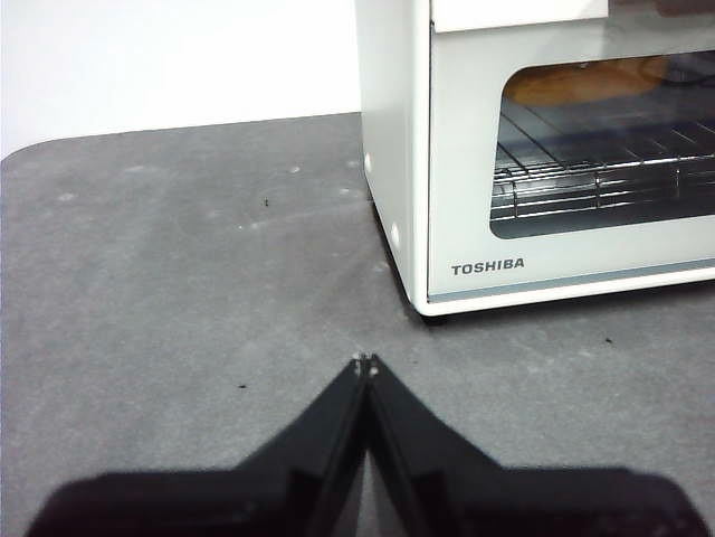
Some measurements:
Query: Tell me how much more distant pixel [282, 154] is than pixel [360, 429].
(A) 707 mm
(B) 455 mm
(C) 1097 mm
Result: (B) 455 mm
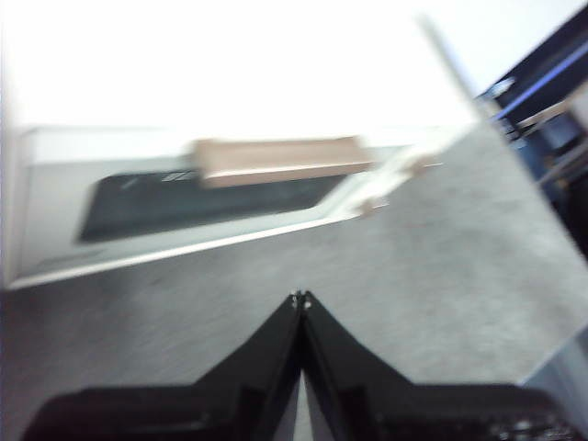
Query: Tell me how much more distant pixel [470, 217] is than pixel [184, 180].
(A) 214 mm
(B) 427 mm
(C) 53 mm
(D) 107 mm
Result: (B) 427 mm
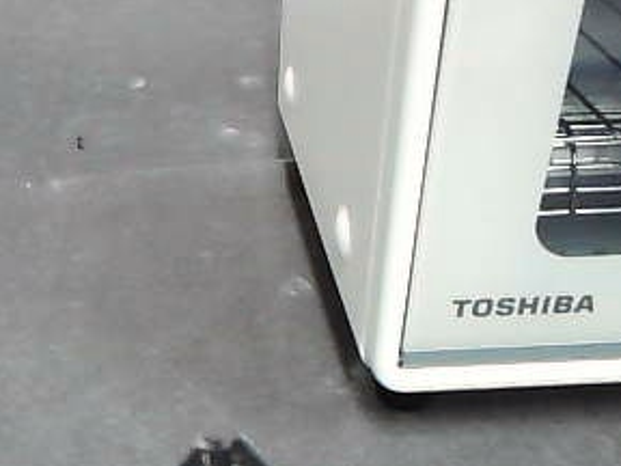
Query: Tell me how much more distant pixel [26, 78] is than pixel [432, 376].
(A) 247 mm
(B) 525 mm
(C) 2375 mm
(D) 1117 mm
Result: (A) 247 mm
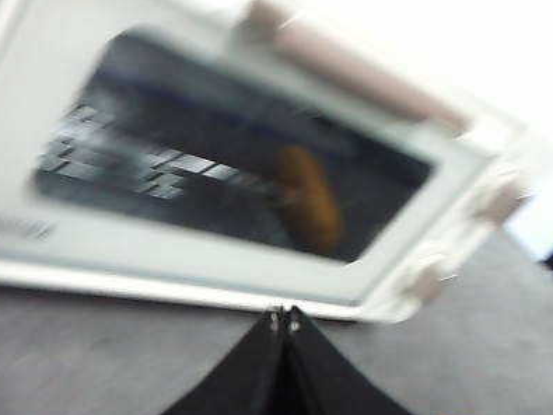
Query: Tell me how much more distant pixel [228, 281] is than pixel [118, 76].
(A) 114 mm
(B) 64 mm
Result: (A) 114 mm
